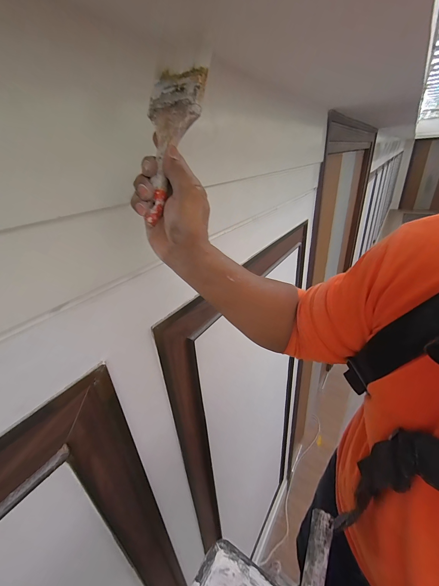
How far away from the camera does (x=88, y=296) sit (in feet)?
1.182

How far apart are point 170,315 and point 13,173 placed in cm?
36.3

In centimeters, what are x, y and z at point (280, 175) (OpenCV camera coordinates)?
(21.3, -40.6, 87.4)

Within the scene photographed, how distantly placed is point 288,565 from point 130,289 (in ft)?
8.119

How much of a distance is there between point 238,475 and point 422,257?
4.169 ft

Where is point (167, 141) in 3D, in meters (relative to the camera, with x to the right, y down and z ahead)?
(-0.059, -0.173, 0.290)

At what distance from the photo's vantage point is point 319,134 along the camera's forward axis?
1.087 m

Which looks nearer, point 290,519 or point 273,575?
point 273,575

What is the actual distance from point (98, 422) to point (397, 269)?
1.502 ft

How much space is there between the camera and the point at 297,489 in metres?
2.284

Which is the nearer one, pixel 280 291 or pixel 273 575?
pixel 280 291

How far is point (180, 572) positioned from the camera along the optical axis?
756 millimetres

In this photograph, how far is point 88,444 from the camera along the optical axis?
400mm

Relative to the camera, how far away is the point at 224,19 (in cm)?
41.4

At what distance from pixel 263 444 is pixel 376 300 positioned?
4.144 ft

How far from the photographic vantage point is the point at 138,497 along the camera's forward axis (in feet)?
1.738

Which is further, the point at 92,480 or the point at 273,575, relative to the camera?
the point at 273,575

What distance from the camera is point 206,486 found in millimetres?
858

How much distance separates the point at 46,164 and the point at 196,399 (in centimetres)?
59.2

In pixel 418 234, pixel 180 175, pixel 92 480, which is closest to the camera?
pixel 418 234

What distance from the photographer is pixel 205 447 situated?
78.4 cm

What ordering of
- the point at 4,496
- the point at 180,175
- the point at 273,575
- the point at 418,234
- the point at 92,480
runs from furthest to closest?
the point at 273,575 > the point at 92,480 > the point at 4,496 > the point at 180,175 > the point at 418,234

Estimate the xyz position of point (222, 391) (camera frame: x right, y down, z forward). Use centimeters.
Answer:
(1.7, 48.9, 125.7)
